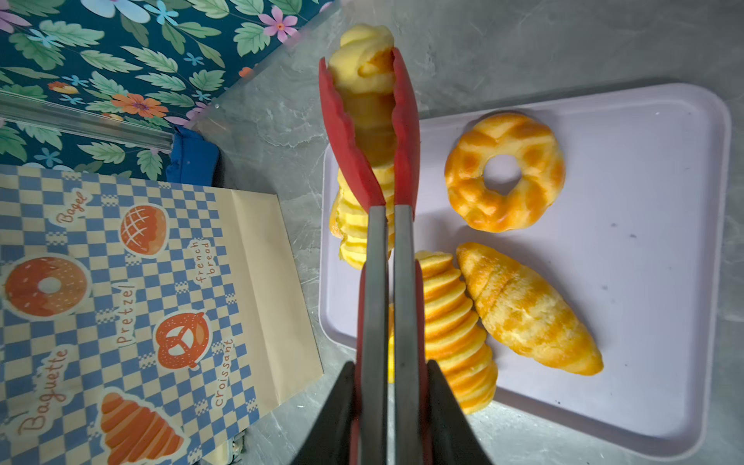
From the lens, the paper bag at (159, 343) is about 25.4 cm away.
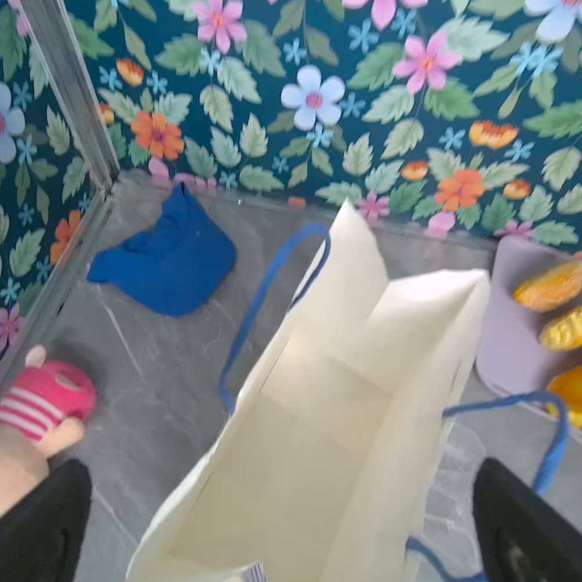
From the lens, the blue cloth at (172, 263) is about 55.2 cm away.
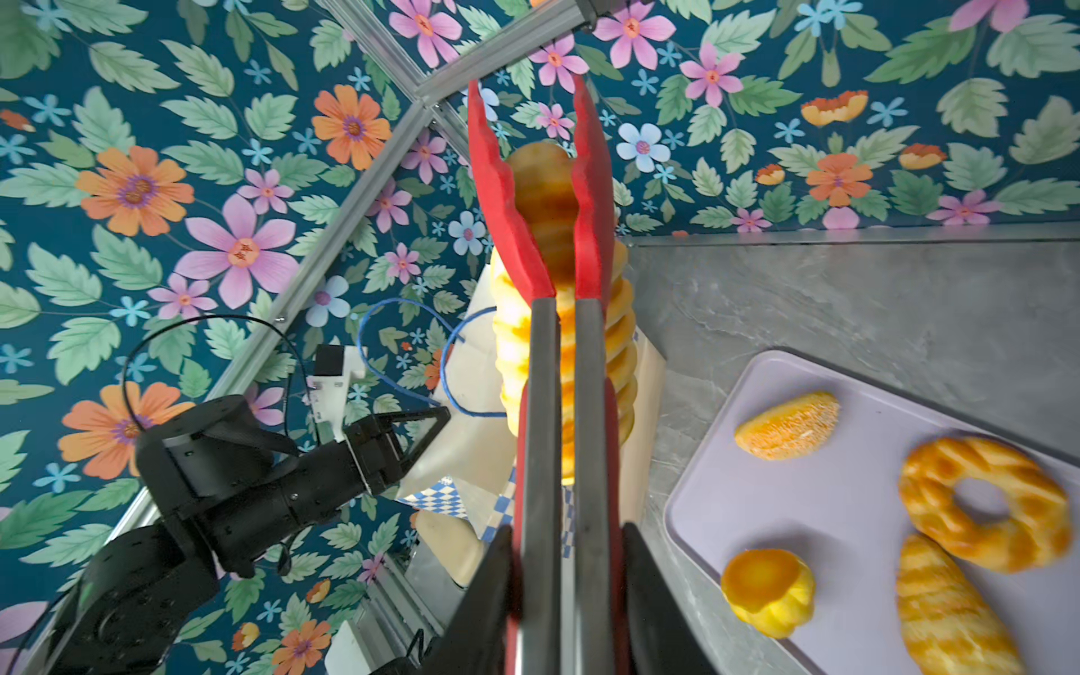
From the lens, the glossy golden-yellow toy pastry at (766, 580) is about 36.4 cm away.
